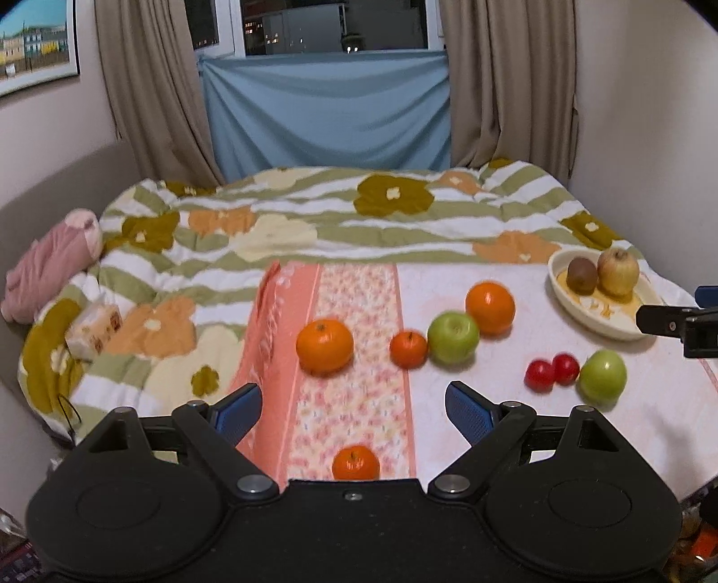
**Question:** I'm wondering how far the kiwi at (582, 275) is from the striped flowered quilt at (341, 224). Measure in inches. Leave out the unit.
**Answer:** 28

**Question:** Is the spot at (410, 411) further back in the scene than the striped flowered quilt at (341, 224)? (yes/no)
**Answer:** no

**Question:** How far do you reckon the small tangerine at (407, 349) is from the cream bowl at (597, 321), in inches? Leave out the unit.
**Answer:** 9

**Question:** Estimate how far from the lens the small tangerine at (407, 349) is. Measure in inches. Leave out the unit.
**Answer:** 13

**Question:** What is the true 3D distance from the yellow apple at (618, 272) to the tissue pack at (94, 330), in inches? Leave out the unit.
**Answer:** 39

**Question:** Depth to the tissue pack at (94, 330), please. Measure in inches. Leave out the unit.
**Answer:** 23

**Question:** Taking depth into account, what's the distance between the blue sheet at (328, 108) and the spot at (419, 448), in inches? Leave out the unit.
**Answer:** 61

